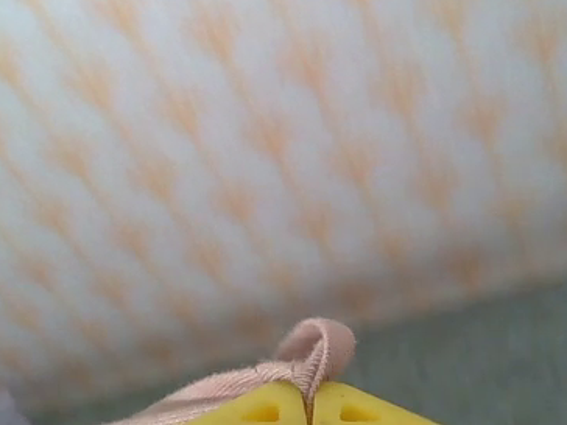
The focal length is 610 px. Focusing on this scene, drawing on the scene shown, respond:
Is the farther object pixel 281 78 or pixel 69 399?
pixel 69 399

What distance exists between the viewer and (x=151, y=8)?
1.864 feet

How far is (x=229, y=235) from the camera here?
0.723 metres

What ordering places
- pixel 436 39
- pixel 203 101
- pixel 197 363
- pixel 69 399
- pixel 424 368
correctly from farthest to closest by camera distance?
1. pixel 69 399
2. pixel 197 363
3. pixel 424 368
4. pixel 203 101
5. pixel 436 39

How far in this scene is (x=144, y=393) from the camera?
853 millimetres

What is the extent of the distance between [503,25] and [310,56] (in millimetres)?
183

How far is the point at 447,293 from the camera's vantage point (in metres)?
0.737

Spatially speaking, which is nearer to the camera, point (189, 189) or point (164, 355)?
point (189, 189)

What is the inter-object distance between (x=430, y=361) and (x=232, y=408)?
0.637m

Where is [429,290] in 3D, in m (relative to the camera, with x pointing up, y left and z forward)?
(-0.095, -0.179, 0.745)

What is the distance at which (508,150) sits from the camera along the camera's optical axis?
62.4 cm

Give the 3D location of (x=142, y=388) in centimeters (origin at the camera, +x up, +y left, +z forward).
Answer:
(-24.2, 19.4, 86.0)

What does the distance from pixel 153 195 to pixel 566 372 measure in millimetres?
474

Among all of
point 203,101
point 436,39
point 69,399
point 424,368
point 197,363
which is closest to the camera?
point 436,39

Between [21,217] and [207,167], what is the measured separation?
242mm

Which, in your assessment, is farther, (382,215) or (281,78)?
(382,215)

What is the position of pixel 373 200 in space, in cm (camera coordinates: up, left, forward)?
(1.4, -10.0, 67.7)

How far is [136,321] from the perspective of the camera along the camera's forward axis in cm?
82.2

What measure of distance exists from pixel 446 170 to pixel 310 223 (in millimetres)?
165

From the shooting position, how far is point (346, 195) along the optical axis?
675mm

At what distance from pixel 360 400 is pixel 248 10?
526 millimetres

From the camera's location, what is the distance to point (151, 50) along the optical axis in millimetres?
593

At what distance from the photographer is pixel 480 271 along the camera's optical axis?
2.371 ft
